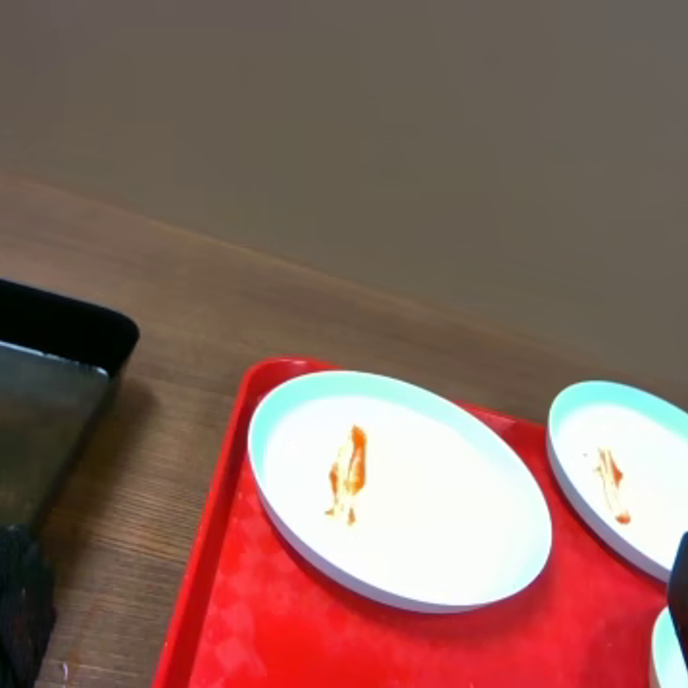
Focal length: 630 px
How much left-right adjustment before the fingers are lined up with the tray located at 271,631?
[A] right by 38 mm [B] left by 38 mm
[B] left by 38 mm
how far in front of the tool tip is the tray located at 271,631, along the approach
[A] 215 mm [B] 119 mm
[B] 119 mm
Vertical offset of the tray located at 271,631 w.r.t. gripper axis, end-effector frame.
[A] up by 159 mm [B] down by 159 mm
[B] down by 159 mm
